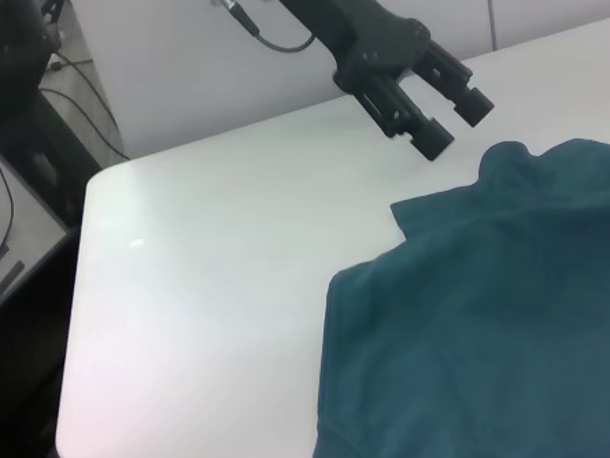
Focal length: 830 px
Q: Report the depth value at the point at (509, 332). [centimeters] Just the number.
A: 49.1
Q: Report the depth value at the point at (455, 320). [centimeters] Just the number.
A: 51.2
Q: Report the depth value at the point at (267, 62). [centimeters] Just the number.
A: 79.8
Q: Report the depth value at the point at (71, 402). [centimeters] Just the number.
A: 53.1
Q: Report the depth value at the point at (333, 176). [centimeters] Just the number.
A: 69.4
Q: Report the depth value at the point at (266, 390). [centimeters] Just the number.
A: 49.9
